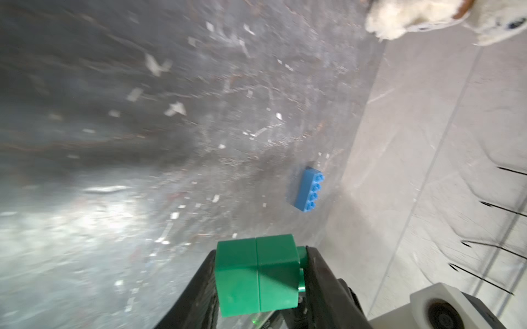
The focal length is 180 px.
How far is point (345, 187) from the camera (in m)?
0.57
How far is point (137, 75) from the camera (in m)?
0.09
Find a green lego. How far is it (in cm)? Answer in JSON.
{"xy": [253, 273], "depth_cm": 7.5}
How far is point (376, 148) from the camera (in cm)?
52.5
